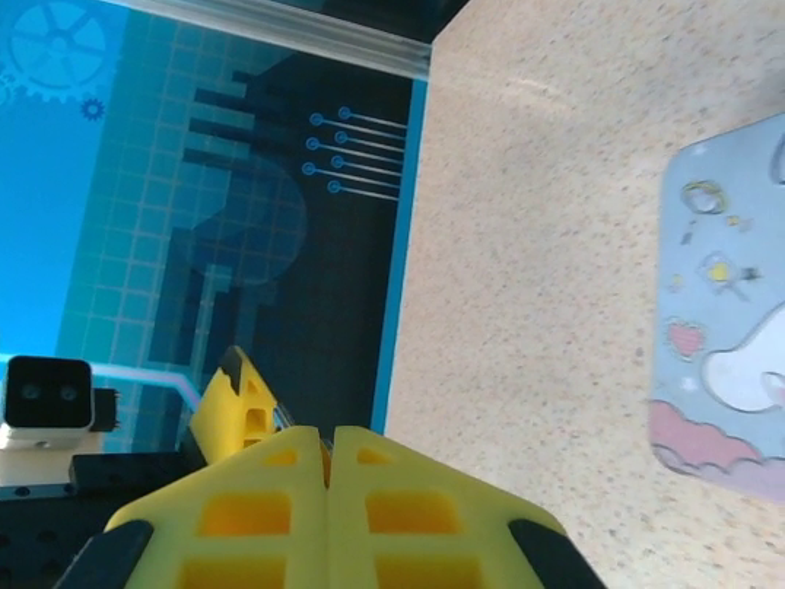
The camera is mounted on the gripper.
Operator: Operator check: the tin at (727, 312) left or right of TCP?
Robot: Right.
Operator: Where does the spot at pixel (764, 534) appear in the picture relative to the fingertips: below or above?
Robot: In the picture, the spot at pixel (764, 534) is below the fingertips.
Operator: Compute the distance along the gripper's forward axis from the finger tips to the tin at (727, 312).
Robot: Around 10.2 centimetres to go.
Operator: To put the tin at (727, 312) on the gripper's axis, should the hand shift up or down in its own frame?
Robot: Shift down.
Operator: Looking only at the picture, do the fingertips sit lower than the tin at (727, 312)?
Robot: Yes.
